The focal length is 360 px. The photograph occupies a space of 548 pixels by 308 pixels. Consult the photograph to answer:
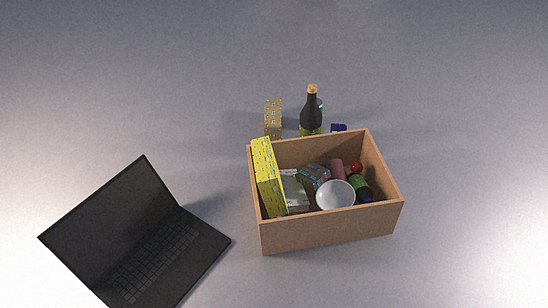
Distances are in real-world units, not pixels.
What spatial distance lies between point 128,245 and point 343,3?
1.846m

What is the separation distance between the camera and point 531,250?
3.436 ft

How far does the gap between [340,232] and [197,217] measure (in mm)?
456

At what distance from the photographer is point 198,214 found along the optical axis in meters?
1.177

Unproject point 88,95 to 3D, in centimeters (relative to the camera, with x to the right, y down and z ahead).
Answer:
(-84.5, -27.0, 165.3)

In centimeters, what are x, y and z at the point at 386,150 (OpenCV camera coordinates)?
(41.9, -1.2, 134.3)

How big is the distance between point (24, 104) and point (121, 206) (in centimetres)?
95.9

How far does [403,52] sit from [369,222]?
3.642ft

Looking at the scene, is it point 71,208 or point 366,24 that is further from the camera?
point 366,24

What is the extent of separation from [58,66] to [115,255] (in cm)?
124.3

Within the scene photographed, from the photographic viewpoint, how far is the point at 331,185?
1103mm

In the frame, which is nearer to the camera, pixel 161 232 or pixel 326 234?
pixel 326 234

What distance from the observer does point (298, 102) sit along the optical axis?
1.560m

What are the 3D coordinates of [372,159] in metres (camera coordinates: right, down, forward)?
(0.313, 0.016, 1.149)

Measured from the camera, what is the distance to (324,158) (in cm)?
124.5

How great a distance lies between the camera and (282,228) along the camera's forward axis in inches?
38.58

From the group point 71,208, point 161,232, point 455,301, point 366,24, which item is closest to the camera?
point 455,301

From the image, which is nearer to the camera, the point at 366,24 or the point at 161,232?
the point at 161,232

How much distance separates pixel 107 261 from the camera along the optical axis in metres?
1.034

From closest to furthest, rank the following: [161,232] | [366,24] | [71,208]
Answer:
[161,232] → [71,208] → [366,24]

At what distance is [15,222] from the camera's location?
3.883ft

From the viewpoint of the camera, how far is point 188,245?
108.6cm

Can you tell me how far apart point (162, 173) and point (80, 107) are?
59.5 centimetres
